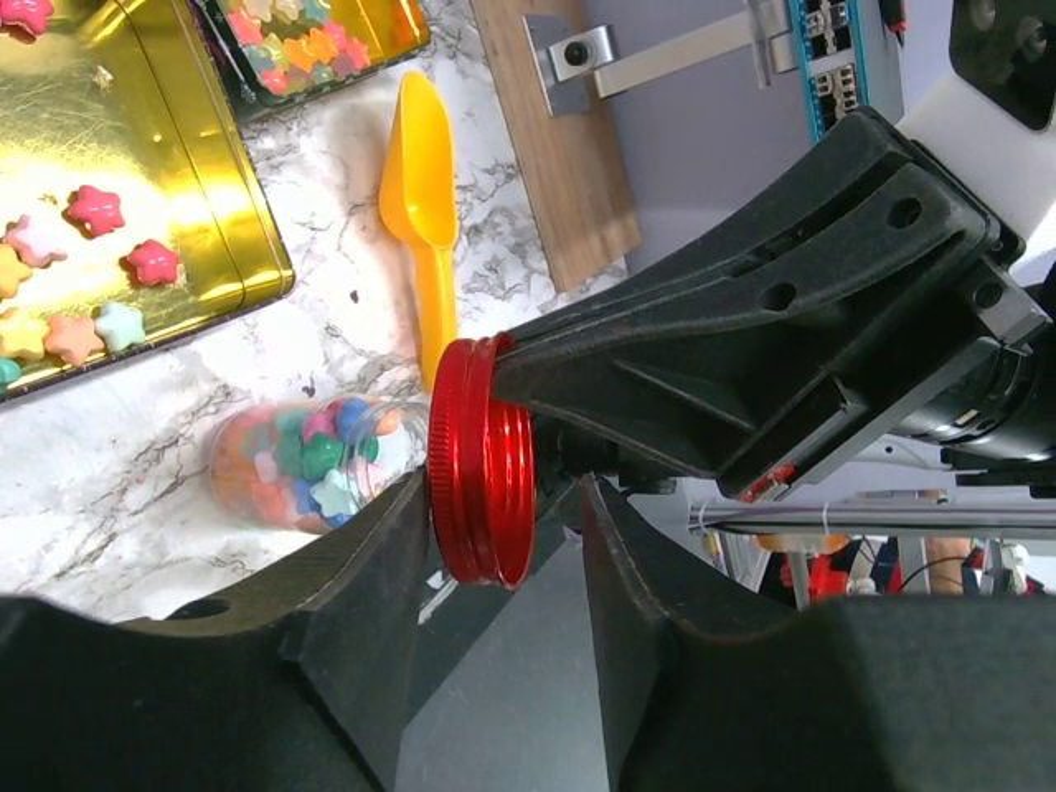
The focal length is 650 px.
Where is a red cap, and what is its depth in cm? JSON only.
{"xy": [482, 471], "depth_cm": 14.8}
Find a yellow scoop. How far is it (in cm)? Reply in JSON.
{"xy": [419, 215], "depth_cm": 45.8}
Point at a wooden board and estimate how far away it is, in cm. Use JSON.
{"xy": [570, 157], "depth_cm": 70.2}
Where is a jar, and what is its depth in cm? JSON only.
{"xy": [299, 466], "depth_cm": 31.0}
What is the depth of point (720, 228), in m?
0.181
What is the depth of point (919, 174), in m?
0.148
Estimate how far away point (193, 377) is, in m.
0.355
